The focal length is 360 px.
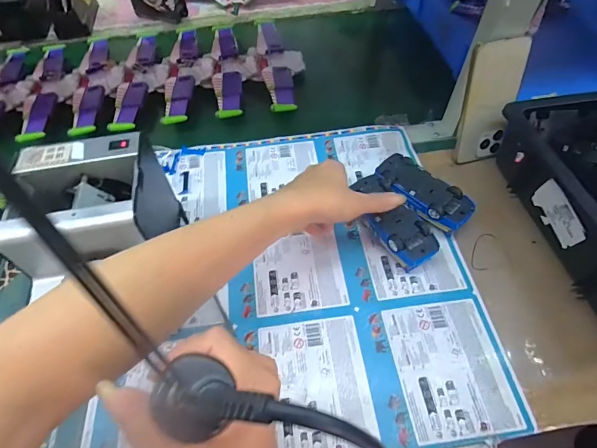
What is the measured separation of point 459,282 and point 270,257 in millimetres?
230

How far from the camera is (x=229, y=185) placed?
530mm

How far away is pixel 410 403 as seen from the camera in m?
0.355

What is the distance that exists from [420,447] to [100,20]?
102.2 cm

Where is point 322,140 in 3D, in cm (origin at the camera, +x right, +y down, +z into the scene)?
(3.9, -13.4, 57.8)

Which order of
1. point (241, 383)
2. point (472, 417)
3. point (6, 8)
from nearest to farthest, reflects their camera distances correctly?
point (241, 383), point (472, 417), point (6, 8)

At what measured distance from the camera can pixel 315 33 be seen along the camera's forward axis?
34.19 inches

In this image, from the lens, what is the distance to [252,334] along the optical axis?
403 mm

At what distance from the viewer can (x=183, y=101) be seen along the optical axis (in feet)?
2.000

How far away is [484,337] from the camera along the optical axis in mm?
391

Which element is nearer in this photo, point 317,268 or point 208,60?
point 317,268

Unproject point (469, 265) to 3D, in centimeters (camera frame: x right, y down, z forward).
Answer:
(21.1, 5.1, 44.4)

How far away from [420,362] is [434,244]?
13.3cm

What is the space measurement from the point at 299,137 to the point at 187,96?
21.2 centimetres

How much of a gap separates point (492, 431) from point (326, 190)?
27.5 cm

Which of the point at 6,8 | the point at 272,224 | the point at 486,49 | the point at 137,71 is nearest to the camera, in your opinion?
the point at 272,224

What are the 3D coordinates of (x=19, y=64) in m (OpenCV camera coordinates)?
(-0.538, -0.307, 0.696)

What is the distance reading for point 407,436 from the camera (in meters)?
0.338

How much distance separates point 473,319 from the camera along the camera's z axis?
0.404 m

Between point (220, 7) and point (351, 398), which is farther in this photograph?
point (220, 7)

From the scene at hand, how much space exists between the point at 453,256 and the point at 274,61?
49.6 centimetres

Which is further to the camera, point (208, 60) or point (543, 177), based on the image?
point (208, 60)

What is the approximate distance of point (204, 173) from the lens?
54.9cm
